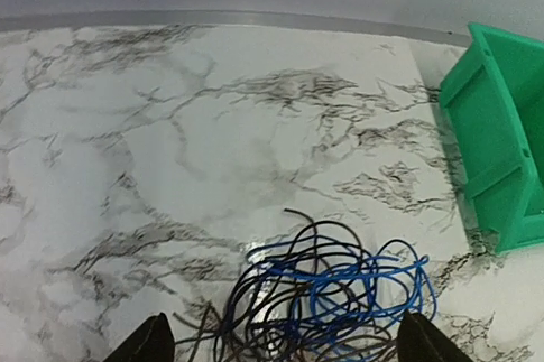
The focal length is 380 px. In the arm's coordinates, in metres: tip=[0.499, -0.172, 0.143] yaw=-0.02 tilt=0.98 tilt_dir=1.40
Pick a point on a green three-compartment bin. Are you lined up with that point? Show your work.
Green three-compartment bin: pixel (540, 114)
Spot straight below the gripper: (240, 338)
Error right in the image ≈ 0.283 m
Error up in the image ≈ 0.179 m
Image right, in the arm's axes = (cos(yaw), sin(yaw)) = (cos(-0.02), sin(-0.02)) = (1.000, -0.020)
Image up, in the arm's axes = (-sin(yaw), cos(yaw)) = (0.020, 1.000)
Move = error right × image right + error up × image up = 0.283 × (1.000, -0.020) + 0.179 × (0.020, 1.000) = (0.287, 0.173) m
Goal = tip + move = (0.499, -0.172) + (0.287, 0.173) = (0.786, 0.001) m
Length of the move = √(0.287² + 0.173²) = 0.335 m
Lined up (within 0.02 m)? 0.335 ≥ 0.02, so no
